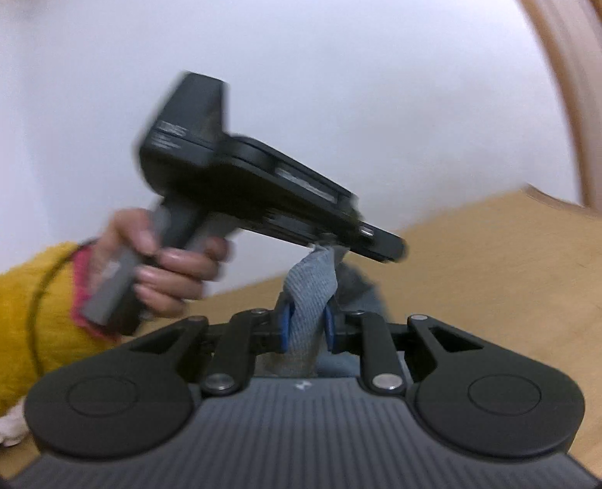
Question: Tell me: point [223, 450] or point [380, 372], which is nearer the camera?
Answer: Point [223, 450]

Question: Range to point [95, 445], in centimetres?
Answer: About 3.4 cm

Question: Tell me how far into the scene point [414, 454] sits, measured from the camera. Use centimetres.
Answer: About 3.7 cm

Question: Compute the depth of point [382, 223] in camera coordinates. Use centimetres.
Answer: About 71.0 cm

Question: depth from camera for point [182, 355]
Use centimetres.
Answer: About 7.0 cm

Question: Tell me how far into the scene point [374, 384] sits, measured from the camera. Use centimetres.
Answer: About 5.9 cm

